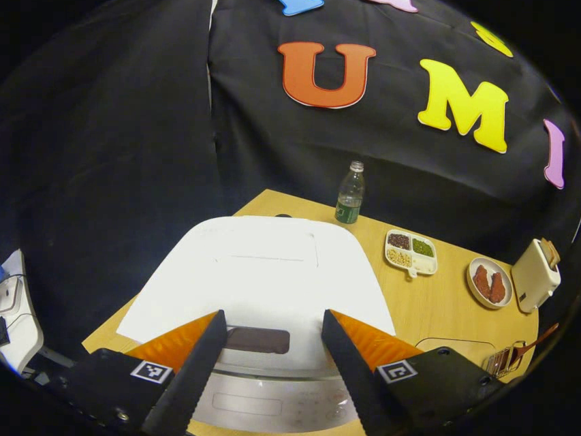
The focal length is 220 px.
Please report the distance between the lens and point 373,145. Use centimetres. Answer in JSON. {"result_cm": 58.2}
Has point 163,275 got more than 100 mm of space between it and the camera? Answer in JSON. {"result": true}
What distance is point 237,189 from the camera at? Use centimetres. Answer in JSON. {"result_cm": 83.3}
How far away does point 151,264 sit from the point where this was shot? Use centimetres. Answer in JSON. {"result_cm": 72.0}
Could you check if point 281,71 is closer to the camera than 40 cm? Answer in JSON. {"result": false}
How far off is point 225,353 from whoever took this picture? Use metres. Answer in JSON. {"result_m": 0.120}
